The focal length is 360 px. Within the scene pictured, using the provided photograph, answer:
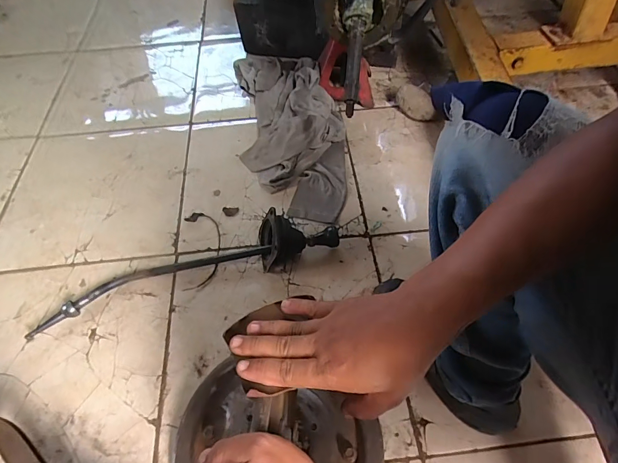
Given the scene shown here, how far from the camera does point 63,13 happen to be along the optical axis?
1.18m

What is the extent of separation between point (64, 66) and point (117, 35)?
0.19 meters

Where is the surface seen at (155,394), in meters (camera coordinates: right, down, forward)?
(-0.252, 0.269, 0.597)

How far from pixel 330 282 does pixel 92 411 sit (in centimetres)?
45.1

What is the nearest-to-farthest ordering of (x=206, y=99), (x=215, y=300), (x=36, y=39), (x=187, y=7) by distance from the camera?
(x=215, y=300) < (x=206, y=99) < (x=36, y=39) < (x=187, y=7)

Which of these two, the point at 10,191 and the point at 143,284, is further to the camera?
the point at 10,191

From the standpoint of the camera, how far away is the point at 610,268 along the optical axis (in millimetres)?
303

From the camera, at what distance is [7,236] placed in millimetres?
747

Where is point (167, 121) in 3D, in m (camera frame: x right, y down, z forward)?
(-0.365, -0.284, 0.938)

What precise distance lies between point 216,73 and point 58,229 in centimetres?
57.9

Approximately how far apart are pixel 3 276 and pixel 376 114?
896 millimetres

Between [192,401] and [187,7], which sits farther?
[187,7]

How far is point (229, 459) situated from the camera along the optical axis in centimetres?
26.3

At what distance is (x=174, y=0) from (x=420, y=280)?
1.38 metres

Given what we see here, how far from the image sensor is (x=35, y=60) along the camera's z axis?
1015 millimetres

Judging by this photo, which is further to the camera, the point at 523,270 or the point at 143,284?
the point at 143,284

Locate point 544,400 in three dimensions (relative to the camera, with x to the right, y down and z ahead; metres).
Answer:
(0.376, 0.270, 0.579)

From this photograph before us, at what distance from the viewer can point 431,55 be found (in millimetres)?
1055

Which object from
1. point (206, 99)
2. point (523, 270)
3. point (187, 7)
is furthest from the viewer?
point (187, 7)

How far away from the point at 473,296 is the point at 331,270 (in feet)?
1.53

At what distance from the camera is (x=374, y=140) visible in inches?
35.58

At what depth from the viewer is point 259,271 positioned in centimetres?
72.1

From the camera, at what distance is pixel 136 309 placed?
0.68 m
